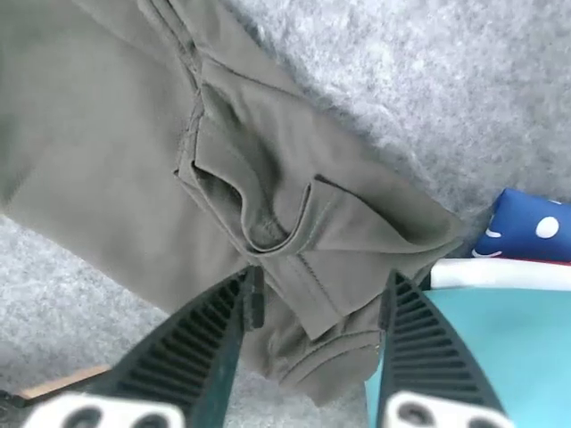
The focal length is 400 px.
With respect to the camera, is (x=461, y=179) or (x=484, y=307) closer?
(x=484, y=307)

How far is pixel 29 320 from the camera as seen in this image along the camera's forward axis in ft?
0.720

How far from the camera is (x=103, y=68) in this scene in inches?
7.05

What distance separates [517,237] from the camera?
197mm

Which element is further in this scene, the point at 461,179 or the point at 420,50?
the point at 461,179

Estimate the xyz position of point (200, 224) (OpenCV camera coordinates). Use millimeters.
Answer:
(-48, 5, 206)

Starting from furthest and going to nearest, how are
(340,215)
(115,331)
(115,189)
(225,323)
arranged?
(115,331) > (115,189) > (340,215) > (225,323)

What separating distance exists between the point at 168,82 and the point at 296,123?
61 mm

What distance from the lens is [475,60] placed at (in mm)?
187

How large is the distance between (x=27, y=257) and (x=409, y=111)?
8.08 inches

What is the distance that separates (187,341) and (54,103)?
0.146 metres

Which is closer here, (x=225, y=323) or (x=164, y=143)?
(x=225, y=323)

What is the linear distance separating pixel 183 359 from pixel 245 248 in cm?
10.1

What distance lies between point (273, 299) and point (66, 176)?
0.118 metres

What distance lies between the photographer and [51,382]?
234 millimetres

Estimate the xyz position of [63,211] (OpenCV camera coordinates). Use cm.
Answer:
(-11.4, -0.1, 20.0)

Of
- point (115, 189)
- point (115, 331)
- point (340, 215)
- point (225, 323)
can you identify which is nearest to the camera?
point (225, 323)

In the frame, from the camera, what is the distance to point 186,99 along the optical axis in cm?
18.5

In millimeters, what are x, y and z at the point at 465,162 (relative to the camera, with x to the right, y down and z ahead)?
(86, -26, 203)

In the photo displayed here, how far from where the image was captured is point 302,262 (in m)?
0.188

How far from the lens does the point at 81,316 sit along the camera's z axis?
0.722 ft

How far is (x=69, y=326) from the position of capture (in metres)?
0.222

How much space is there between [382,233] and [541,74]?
4.29 inches
